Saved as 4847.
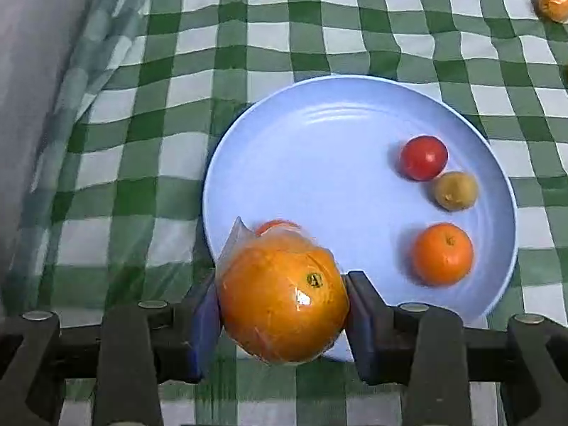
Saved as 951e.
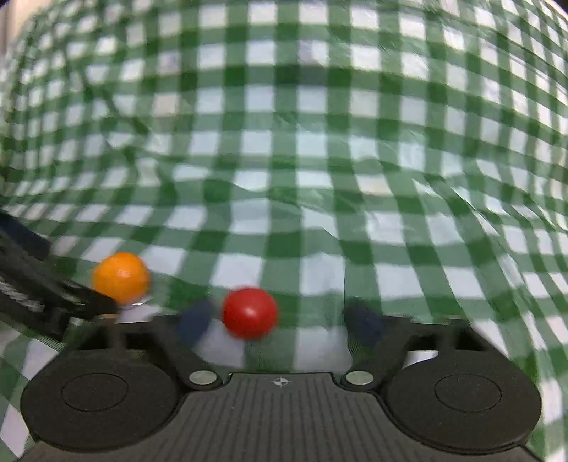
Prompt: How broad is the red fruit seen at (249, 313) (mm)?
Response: Just about 30 mm.

